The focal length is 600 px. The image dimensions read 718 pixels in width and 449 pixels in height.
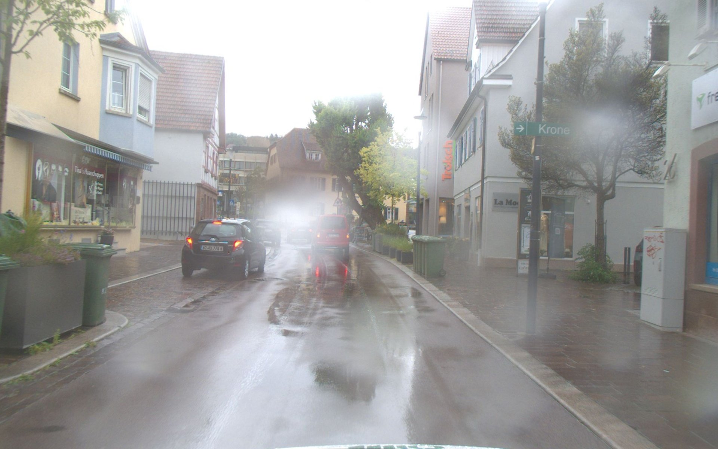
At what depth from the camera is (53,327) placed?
23.2 ft

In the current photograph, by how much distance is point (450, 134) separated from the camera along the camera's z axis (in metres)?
32.7

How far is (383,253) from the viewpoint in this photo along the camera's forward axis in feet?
94.3

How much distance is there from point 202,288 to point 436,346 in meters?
7.13

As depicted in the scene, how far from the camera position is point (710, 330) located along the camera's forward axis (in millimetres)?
8432

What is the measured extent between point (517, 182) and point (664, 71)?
507 inches

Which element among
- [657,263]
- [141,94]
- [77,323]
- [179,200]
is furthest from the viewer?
[179,200]

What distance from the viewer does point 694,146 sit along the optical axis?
29.7ft

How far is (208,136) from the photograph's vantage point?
3386cm

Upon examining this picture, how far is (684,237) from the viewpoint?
29.6ft

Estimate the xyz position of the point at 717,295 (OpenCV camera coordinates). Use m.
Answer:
(4.82, 0.98, 8.27)

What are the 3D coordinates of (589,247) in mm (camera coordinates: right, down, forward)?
(6898, 794, 18519)

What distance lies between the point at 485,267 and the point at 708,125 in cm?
1251

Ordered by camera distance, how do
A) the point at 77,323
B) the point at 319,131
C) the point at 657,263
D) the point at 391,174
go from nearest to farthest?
the point at 77,323, the point at 657,263, the point at 391,174, the point at 319,131

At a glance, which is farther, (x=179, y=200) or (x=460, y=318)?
(x=179, y=200)

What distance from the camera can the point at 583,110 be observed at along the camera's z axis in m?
17.6

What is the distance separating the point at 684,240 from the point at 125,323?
822 centimetres

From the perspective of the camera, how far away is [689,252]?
29.5ft

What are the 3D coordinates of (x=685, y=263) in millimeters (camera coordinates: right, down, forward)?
(4767, 610, 8986)

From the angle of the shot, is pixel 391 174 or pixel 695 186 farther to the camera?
pixel 391 174

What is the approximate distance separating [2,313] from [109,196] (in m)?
16.0

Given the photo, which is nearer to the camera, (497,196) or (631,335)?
(631,335)

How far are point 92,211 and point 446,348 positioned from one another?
14559mm
